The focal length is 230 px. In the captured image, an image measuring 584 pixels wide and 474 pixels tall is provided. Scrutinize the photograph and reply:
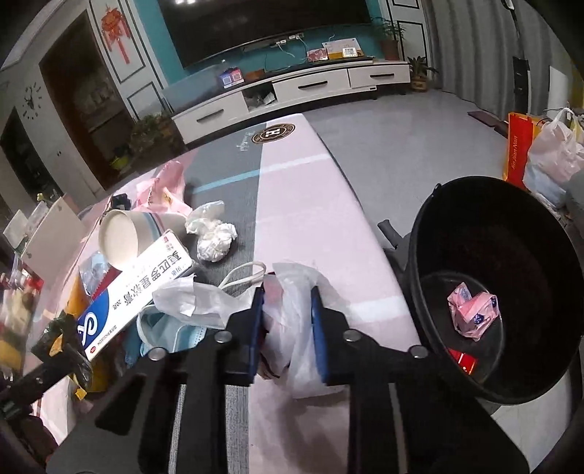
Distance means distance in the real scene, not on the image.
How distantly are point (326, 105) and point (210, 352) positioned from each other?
6.339 feet

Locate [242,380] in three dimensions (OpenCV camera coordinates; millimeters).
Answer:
(-15, 47, 62)

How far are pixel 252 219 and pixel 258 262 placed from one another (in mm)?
60

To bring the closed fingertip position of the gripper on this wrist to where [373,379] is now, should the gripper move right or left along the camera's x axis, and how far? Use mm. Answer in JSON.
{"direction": "right", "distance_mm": 25}

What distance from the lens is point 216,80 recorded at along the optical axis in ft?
4.547

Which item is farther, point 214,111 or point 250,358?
point 214,111

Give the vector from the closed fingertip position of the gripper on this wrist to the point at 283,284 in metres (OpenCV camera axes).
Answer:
(-0.004, -0.013, -0.018)

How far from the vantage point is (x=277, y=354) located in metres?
0.093

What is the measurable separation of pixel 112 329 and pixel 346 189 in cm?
25.4

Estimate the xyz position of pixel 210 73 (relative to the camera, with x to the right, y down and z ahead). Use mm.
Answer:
(-611, -1274, 1327)

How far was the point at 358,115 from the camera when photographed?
54.15 inches

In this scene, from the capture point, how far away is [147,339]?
0.370ft

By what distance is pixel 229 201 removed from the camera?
26.9 cm

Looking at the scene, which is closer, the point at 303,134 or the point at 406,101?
the point at 303,134

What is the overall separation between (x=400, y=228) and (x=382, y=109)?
1.190m

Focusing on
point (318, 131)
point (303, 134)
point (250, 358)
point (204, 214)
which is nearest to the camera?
point (250, 358)

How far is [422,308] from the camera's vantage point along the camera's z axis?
11.8 centimetres

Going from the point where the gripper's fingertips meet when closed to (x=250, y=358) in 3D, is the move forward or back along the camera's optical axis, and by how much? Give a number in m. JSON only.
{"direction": "back", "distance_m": 0.060}

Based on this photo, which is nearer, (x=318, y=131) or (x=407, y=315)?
(x=407, y=315)

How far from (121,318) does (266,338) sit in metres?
0.122

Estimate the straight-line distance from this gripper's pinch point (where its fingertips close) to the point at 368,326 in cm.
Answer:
5.7

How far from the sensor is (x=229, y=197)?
0.275 m

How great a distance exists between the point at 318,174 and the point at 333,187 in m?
0.033

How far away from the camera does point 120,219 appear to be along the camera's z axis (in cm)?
15.4

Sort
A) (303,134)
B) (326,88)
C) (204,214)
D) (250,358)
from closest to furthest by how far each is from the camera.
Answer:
(250,358), (204,214), (303,134), (326,88)

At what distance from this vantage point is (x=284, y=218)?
0.223 m

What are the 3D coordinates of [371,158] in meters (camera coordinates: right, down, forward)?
(0.395, -0.377, 0.985)
